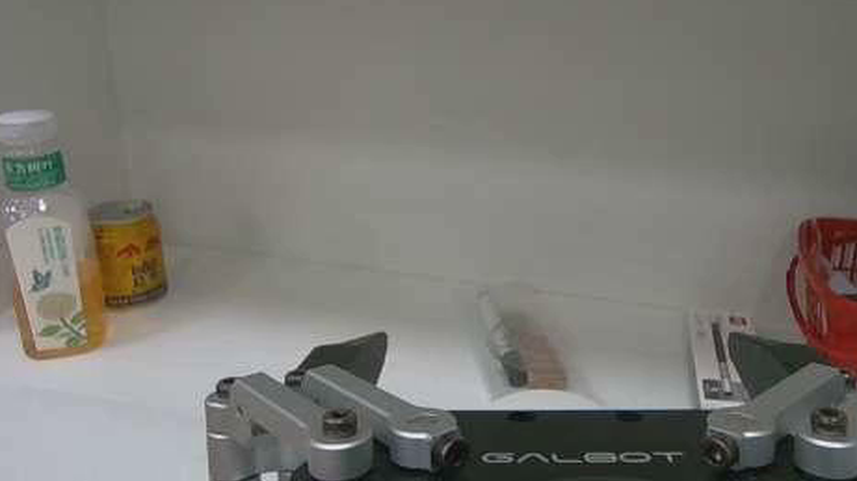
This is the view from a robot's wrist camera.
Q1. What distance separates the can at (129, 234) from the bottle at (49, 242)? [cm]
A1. Approx. 9.0 cm

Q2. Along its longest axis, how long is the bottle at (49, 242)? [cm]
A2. Approx. 20.7 cm

